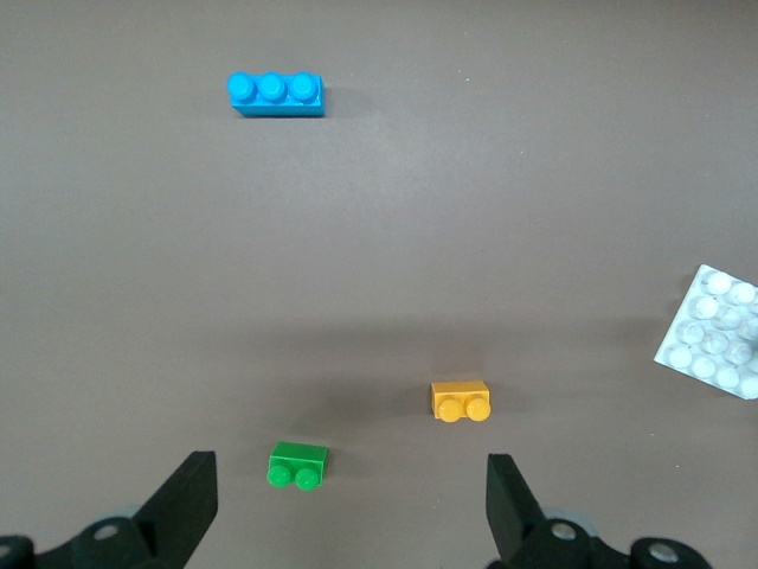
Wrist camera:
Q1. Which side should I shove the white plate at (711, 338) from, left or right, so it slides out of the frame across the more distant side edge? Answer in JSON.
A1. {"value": "right"}

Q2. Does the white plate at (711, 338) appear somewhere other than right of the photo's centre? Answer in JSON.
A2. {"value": "no"}

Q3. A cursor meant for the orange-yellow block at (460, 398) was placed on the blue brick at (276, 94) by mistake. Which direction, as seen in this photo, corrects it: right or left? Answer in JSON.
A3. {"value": "right"}

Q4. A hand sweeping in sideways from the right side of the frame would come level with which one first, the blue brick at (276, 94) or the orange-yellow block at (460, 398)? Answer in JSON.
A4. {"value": "the orange-yellow block"}

